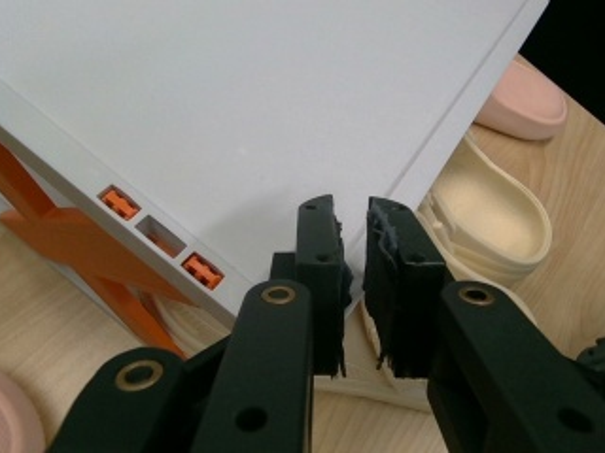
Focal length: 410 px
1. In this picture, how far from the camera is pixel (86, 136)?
0.108 m
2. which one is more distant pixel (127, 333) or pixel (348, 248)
Pixel (127, 333)
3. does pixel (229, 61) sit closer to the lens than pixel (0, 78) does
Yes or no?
No
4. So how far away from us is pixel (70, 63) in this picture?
0.115 m
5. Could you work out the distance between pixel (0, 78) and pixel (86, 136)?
0.027 m
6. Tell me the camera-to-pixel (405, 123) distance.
0.141 m
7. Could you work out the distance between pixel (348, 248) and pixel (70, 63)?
0.093 m
